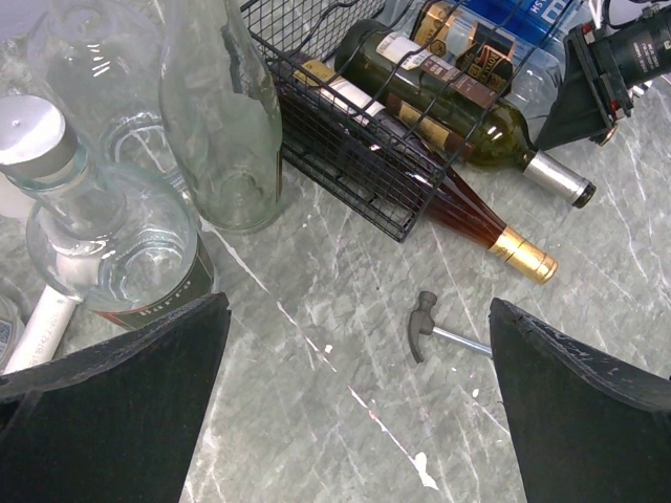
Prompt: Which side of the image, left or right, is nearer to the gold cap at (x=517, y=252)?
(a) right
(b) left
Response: a

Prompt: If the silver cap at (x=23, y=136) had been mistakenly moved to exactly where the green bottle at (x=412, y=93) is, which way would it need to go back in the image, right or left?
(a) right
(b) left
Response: b

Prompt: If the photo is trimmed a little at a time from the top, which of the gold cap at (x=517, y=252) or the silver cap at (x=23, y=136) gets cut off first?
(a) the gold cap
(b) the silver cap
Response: b

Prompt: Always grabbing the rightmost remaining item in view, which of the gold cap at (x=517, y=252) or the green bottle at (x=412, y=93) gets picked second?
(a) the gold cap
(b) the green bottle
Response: b

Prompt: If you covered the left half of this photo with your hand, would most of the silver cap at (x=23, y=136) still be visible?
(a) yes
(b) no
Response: b

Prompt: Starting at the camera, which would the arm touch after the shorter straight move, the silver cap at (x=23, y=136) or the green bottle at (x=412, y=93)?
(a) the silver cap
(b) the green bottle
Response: a

